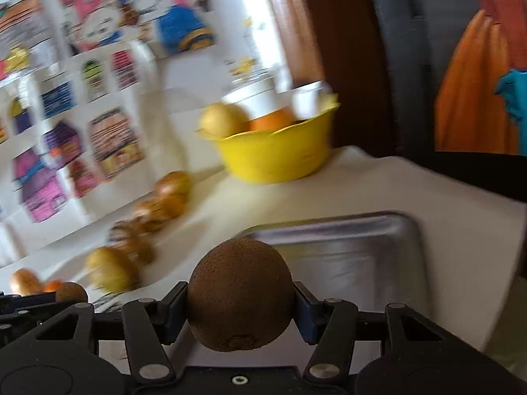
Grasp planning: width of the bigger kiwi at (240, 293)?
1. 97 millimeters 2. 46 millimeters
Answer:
2
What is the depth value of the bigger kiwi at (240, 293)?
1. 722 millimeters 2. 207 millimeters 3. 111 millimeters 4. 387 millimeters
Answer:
3
